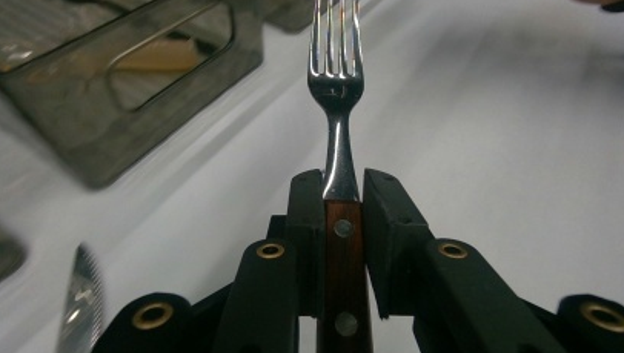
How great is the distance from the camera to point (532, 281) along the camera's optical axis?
0.167 metres

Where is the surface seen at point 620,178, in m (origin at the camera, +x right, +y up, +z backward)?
(0.196, -0.002, -0.210)

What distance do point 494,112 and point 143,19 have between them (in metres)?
0.225

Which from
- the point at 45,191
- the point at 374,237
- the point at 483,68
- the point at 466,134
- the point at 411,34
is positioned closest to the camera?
the point at 374,237

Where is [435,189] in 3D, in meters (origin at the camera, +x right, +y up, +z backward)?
(0.073, -0.008, -0.196)

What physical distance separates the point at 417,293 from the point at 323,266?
0.022 metres

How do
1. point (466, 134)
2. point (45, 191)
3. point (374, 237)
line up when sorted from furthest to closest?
point (466, 134) → point (45, 191) → point (374, 237)

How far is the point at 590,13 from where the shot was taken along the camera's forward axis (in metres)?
0.330

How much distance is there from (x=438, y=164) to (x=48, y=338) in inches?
8.44

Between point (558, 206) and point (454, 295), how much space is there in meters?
0.184

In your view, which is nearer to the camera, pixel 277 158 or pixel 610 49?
pixel 277 158

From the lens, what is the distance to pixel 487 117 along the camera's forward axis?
0.234m

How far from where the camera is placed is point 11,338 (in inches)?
5.43

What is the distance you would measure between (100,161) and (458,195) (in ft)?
0.642

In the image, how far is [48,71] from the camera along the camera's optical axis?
0.412 ft

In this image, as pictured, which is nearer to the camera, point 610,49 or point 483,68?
point 483,68

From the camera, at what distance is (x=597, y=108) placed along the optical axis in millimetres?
248

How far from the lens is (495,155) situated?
0.214m

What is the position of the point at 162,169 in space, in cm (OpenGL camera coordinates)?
(-8.6, 0.4, -19.1)

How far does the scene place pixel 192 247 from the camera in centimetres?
16.6

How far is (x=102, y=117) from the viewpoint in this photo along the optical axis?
0.156m

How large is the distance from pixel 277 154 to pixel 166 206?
0.068 meters

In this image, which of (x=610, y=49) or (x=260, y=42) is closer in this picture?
(x=260, y=42)
